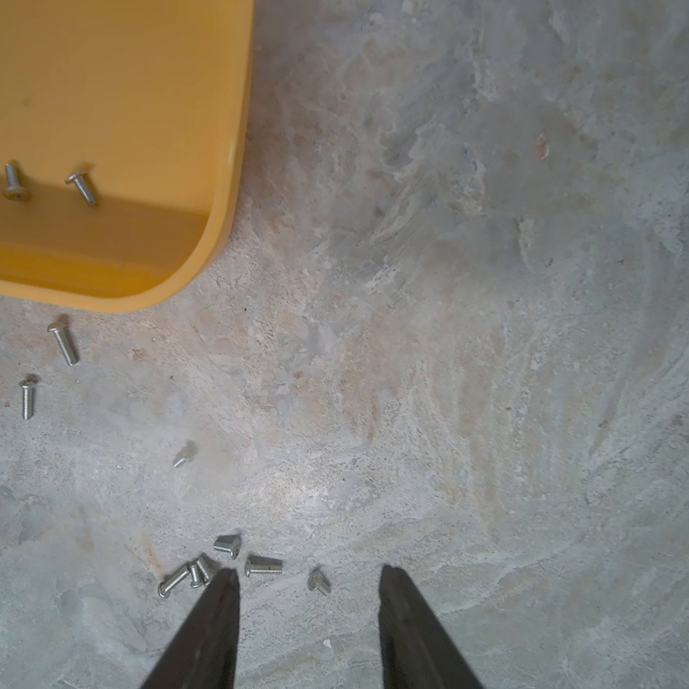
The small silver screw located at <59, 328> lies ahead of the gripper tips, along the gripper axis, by 14 cm.
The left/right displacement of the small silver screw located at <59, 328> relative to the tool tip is 14 cm to the left.
